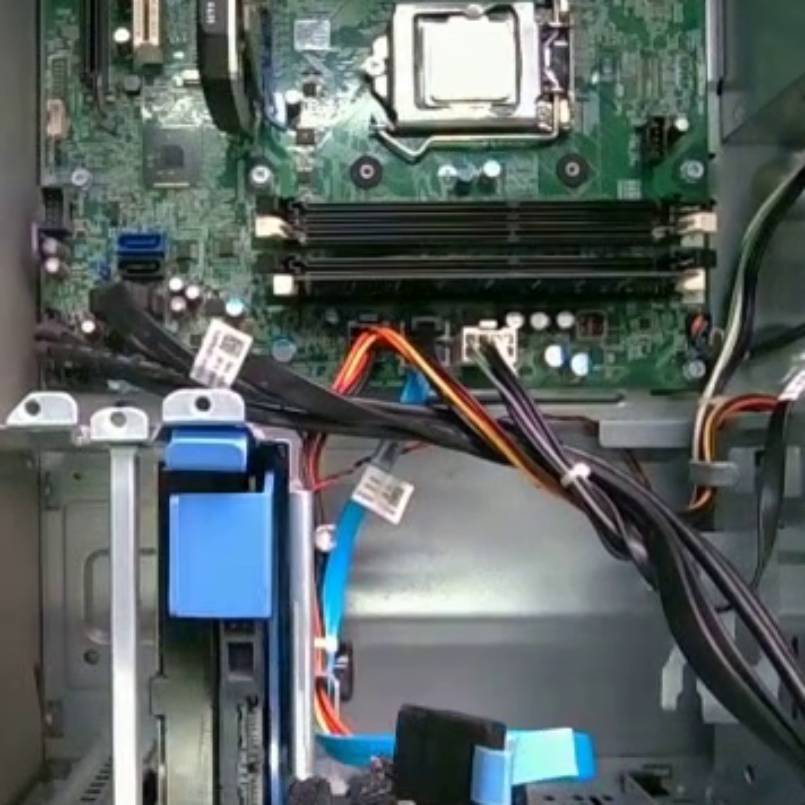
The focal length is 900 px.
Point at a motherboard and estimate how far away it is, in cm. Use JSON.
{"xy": [326, 127], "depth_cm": 32.6}
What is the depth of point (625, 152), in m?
0.324
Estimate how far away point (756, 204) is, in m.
0.331
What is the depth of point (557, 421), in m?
0.332
